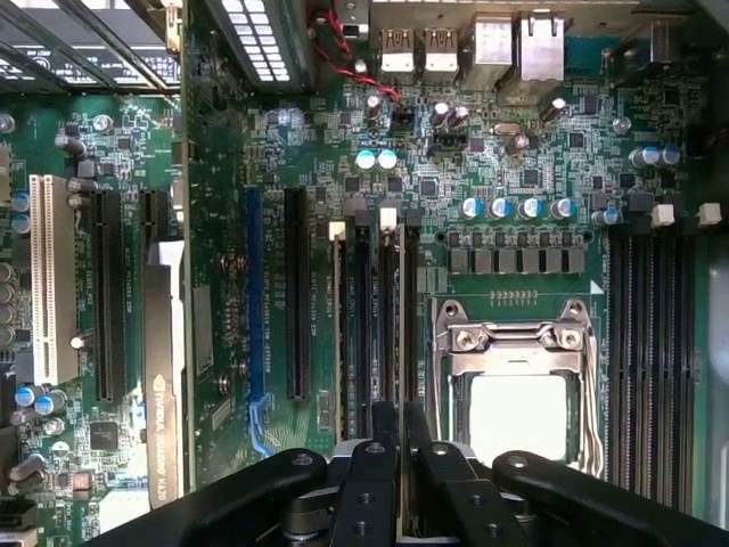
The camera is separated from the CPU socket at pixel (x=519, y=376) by 194 mm.
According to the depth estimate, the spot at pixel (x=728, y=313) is 198 mm from the camera.
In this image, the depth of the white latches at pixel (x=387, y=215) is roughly 179 mm.
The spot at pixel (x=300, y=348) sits 195 mm from the camera.
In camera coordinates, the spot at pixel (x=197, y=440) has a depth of 131 mm.
